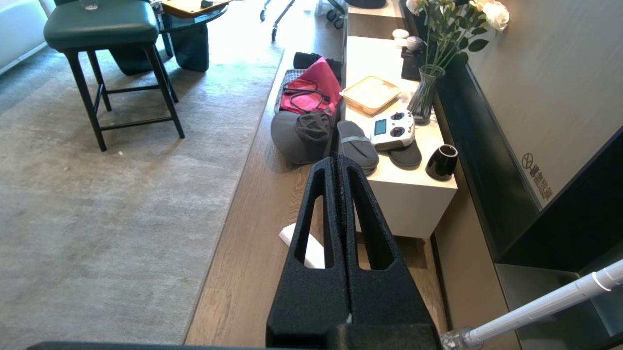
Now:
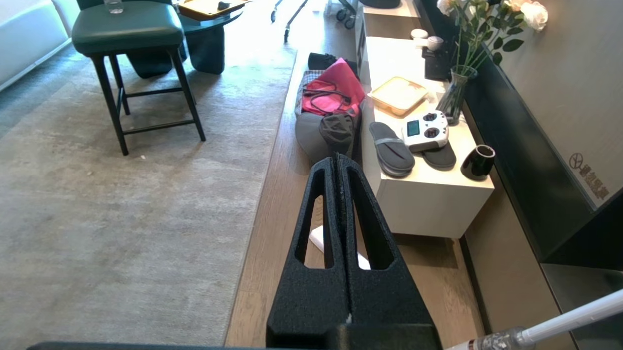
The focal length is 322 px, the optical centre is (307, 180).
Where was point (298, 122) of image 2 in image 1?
[275, 120]
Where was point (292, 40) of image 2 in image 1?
[280, 39]
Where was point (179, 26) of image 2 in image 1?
[154, 23]
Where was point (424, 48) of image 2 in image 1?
[403, 47]
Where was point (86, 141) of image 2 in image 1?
[65, 137]
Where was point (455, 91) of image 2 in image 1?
[423, 91]
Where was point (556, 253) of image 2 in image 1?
[508, 253]
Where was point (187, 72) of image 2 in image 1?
[171, 69]
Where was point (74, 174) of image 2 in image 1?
[50, 169]
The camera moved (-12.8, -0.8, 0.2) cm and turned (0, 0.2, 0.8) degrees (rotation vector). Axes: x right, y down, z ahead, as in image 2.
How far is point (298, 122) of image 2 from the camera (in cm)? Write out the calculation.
Same point in image 1: (275, 120)
Lens distortion: small
Corrected for the turn = (275, 120) rotated by (0, -0.2, -0.8) degrees = (273, 120)
Parallax in x = 273 - 298 = -25 px
Pixels from centre = 273 - 307 = -34 px
Depth = (focal length * move right - pixels from centre * move ahead) / parallax = (322 * (-12.8) - (-34) * 0.2) / (-25) = (-4121.6 - (-6.8)) / (-25) = -4114.8 / (-25) = 164.6 cm
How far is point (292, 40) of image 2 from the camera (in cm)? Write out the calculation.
Same point in image 1: (280, 39)
Lens distortion: small
Corrected for the turn = (280, 39) rotated by (0, -0.2, -0.8) degrees = (277, 39)
Parallax in x = 277 - 292 = -15 px
Pixels from centre = 277 - 307 = -30 px
Depth = (focal length * move right - pixels from centre * move ahead) / parallax = (322 * (-12.8) - (-30) * 0.2) / (-15) = (-4121.6 - (-6)) / (-15) = -4115.6 / (-15) = 274.4 cm
